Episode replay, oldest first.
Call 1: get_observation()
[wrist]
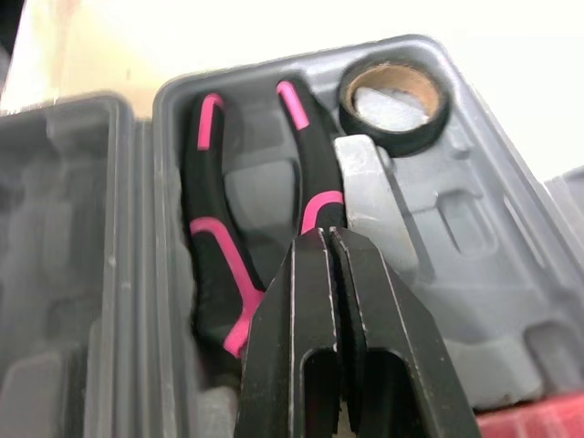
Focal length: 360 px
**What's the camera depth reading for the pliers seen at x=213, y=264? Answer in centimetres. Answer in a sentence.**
Along the camera's viewing axis, the pliers seen at x=213, y=264 are 10.6 cm out.

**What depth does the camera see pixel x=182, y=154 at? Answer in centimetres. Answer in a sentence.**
From the viewpoint of this photo, pixel x=182, y=154 is 13.0 cm away.

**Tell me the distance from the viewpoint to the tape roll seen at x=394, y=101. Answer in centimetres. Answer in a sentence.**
In this image, the depth of the tape roll seen at x=394, y=101 is roughly 13.5 cm.

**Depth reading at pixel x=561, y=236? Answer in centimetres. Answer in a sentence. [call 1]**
Pixel x=561, y=236 is at a depth of 10.0 cm.

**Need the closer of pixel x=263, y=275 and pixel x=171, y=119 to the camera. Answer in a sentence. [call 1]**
Between pixel x=263, y=275 and pixel x=171, y=119, the lens is nearest to pixel x=263, y=275.

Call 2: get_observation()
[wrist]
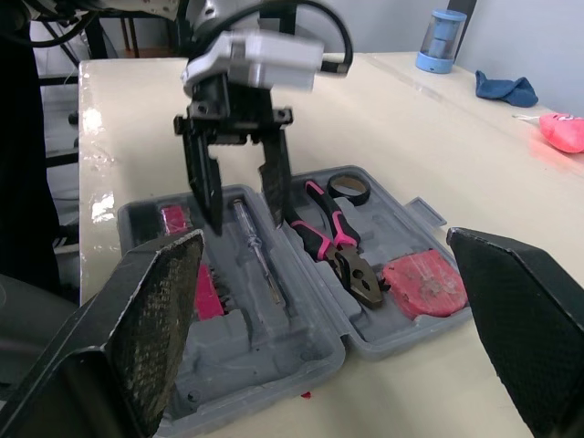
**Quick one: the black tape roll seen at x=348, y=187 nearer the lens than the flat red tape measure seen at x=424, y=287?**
no

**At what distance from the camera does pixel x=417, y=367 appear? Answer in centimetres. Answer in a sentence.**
The depth at pixel x=417, y=367 is 23.5 cm.

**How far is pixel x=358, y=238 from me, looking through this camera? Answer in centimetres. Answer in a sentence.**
Pixel x=358, y=238 has a depth from the camera of 30.3 cm.

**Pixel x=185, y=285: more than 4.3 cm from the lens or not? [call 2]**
yes

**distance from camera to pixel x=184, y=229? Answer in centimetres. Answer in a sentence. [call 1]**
Pixel x=184, y=229 lies at roughly 11.6 cm from the camera.

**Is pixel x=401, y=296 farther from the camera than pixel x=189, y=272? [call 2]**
yes

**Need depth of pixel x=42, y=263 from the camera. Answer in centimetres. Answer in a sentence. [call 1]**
The distance from the camera to pixel x=42, y=263 is 11.6 cm.

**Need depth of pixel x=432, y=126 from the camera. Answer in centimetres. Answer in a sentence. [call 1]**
Relative to the camera, pixel x=432, y=126 sits at a depth of 12.5 cm.

